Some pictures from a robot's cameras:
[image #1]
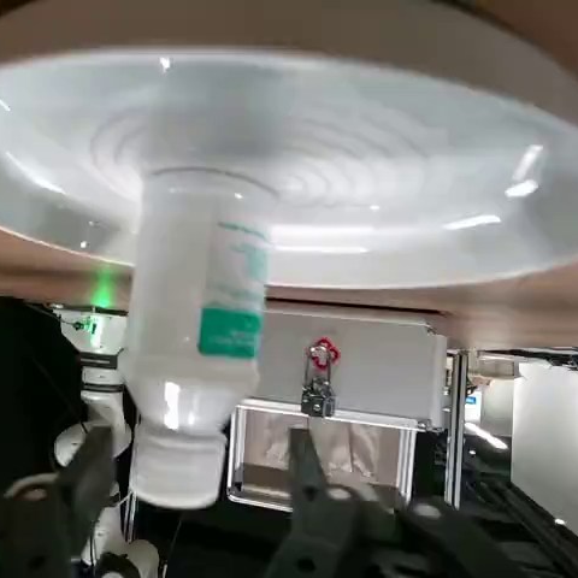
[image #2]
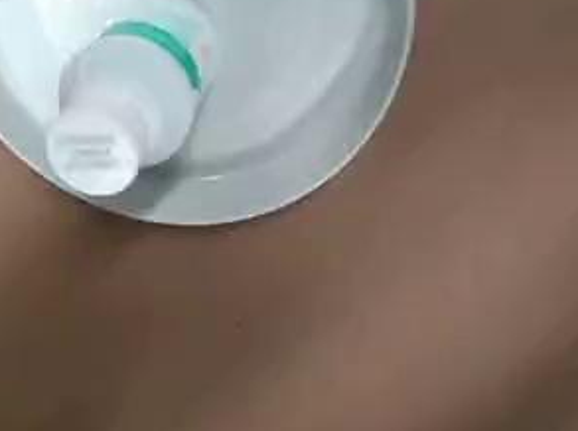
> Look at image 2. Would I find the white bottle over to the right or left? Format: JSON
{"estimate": "left"}
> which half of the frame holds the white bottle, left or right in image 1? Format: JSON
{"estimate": "left"}
